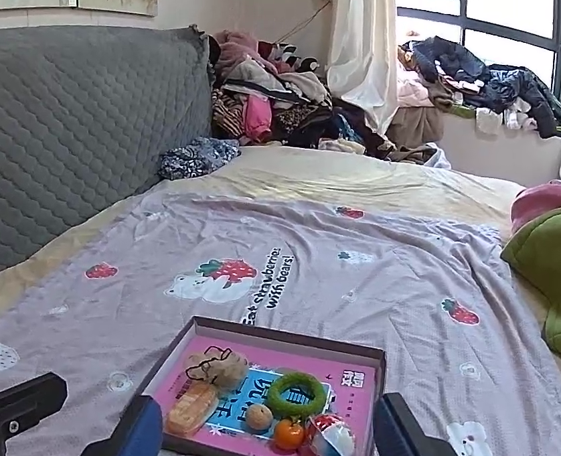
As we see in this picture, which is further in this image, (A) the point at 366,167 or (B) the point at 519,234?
(A) the point at 366,167

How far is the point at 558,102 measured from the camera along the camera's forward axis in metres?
2.526

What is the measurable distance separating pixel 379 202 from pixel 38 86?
105.0cm

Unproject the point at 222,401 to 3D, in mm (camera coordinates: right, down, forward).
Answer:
(-76, 224, 499)

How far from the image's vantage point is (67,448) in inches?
15.51

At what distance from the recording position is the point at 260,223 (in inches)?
40.27

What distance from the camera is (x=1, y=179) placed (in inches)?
32.53

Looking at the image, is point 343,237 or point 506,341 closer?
point 506,341

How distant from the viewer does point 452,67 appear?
2.769 m

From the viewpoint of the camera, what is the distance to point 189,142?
1692 millimetres

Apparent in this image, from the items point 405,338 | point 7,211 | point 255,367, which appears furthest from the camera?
point 7,211

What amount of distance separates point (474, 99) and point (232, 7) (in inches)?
70.47

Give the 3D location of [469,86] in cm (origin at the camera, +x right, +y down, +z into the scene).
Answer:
(134.9, -107.1, 263.7)

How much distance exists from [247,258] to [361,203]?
0.500m

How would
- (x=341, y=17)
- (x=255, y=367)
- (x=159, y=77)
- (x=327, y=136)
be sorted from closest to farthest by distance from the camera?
(x=255, y=367) < (x=159, y=77) < (x=327, y=136) < (x=341, y=17)

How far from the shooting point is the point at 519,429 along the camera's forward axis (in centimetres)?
43.0

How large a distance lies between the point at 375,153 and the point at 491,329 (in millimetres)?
1803

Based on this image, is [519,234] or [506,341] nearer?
[506,341]

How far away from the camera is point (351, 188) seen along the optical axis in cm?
136.6

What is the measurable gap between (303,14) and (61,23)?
1.790 meters

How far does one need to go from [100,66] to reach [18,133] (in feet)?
1.452

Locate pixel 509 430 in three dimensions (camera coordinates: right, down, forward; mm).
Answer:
(308, 253, 432)

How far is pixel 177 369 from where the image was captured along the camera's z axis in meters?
0.553
